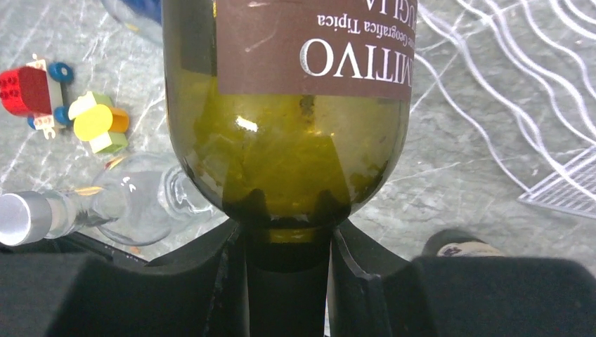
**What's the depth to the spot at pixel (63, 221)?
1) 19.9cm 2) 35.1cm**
1

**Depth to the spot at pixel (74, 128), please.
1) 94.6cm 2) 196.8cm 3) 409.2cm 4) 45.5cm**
4

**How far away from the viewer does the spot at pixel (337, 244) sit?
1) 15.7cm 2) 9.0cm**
2

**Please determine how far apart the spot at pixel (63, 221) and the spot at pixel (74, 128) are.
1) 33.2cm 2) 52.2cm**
1

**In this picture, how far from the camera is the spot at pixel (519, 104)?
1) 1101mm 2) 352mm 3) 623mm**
2

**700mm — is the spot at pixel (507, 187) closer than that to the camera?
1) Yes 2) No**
1

